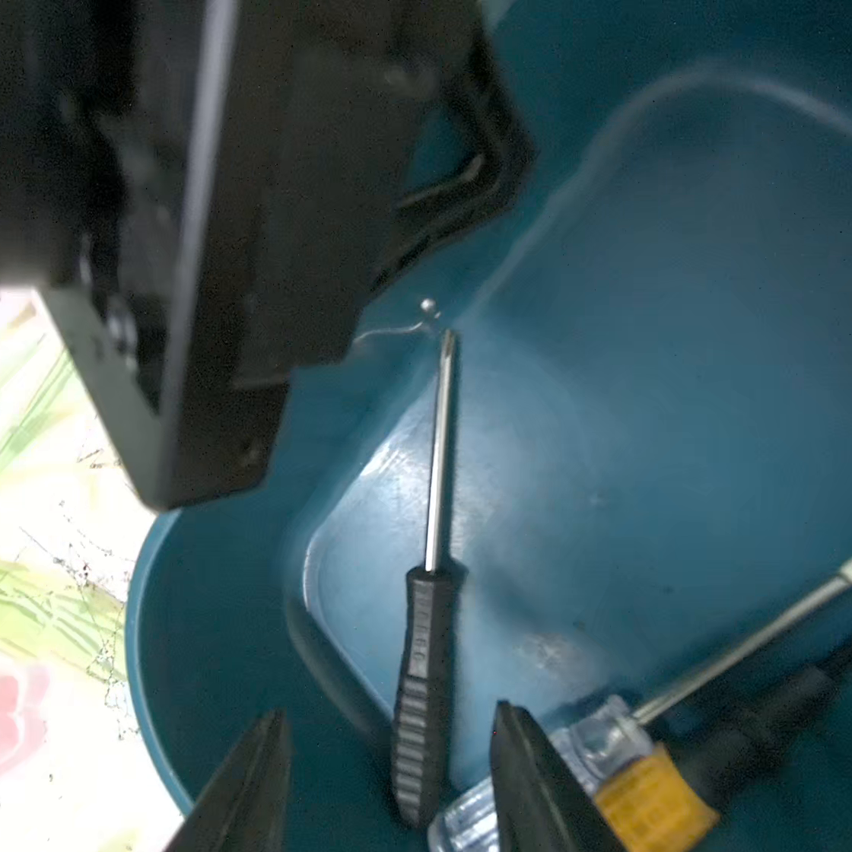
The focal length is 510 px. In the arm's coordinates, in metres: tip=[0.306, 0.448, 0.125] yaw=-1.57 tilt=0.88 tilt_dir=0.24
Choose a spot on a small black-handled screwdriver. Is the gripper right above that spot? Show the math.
Small black-handled screwdriver: at (426, 656)
Going straight down, the gripper lands at: (446, 714)
Gap right in the image ≈ -0.005 m
Gap up in the image ≈ 0.015 m
Image right, in the arm's axes = (cos(yaw), sin(yaw)) = (cos(-1.57), sin(-1.57)) = (0.001, -1.000)
Image up, in the arm's axes = (-sin(yaw), cos(yaw)) = (1.000, 0.001)
Move = gap right × image right + gap up × image up = -0.005 × (0.001, -1.000) + 0.015 × (1.000, 0.001) = (0.015, 0.005) m
Target = tip + move = (0.306, 0.448) + (0.015, 0.005) = (0.321, 0.453) m
Length of the move = √(0.015² + 0.005²) = 0.016 m
Lined up (within 0.02 m)? 0.016 < 0.02, so yes
